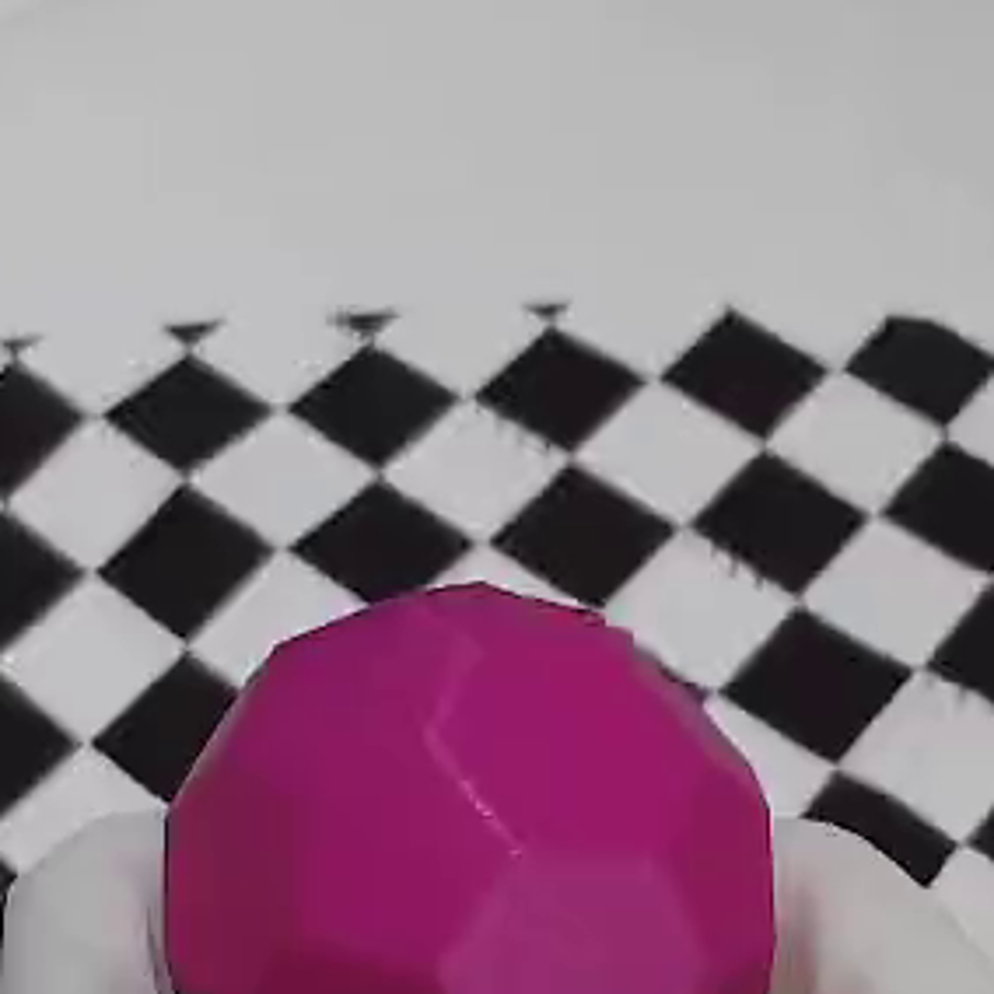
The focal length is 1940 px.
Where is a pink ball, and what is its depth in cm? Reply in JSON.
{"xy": [474, 852], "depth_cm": 10.0}
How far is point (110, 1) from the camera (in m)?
0.350
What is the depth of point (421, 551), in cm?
27.1
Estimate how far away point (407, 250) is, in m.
0.308
